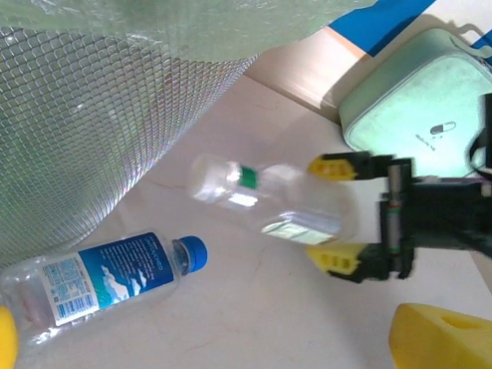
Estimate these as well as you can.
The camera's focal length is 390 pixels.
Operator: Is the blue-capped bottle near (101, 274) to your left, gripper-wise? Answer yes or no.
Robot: Yes.
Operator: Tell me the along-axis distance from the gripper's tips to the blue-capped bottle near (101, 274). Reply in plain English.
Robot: Measured along the approach axis, the fingertips are short of the blue-capped bottle near (101, 274) by 13.3 cm.
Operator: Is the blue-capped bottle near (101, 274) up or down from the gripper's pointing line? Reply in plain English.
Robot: In the gripper frame, pointing straight at the blue-capped bottle near (101, 274) requires the gripper to move down.
